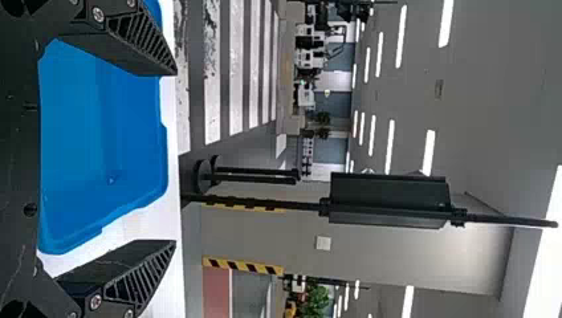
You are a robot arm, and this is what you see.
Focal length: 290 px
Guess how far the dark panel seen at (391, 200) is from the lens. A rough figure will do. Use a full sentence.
The camera sees the dark panel seen at (391, 200) at a depth of 1.7 meters.

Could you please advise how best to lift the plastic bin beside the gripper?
Grip it by the rim

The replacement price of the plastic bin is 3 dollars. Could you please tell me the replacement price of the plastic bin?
3 dollars

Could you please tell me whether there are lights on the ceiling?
Yes, there are several bright lights on the ceiling.

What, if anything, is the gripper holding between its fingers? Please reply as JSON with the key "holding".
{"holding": null}

